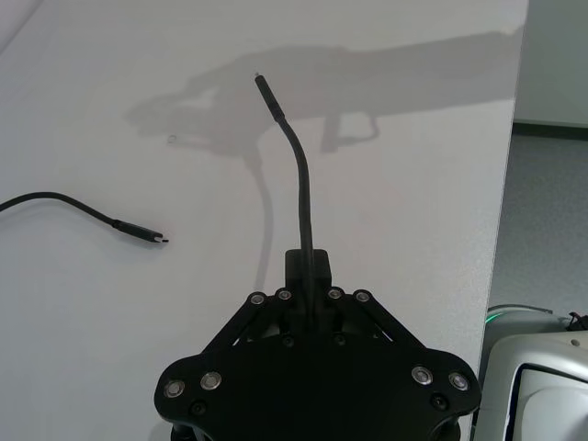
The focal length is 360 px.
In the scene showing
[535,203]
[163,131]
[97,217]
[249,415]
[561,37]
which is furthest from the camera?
[535,203]

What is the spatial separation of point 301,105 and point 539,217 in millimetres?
1006

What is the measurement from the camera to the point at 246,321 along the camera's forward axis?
137 millimetres

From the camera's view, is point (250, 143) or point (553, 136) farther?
point (553, 136)

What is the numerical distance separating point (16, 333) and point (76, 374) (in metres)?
0.052

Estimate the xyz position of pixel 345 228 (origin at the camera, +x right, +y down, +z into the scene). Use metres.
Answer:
(0.031, 0.008, 0.225)

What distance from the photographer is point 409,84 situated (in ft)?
0.918

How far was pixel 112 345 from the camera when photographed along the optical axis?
8.14 inches

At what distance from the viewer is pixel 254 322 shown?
13.8 cm

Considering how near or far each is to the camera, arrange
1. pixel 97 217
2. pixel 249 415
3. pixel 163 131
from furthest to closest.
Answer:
pixel 163 131 > pixel 97 217 > pixel 249 415

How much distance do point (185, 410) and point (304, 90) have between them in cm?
26.1

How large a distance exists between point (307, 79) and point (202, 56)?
125mm

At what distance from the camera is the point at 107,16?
42.7 centimetres

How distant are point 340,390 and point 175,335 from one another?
5.52 inches

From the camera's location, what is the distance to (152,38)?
1.284 ft

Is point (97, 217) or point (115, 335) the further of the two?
point (97, 217)

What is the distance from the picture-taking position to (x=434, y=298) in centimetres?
19.5

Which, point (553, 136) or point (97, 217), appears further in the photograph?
point (553, 136)

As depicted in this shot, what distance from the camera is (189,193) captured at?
0.870ft

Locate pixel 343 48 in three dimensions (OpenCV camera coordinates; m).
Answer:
(0.042, -0.148, 0.319)

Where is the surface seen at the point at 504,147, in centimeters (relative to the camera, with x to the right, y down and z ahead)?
(13.6, -4.4, 23.4)

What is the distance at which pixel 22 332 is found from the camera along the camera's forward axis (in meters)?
0.216

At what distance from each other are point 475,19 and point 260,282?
0.942 feet
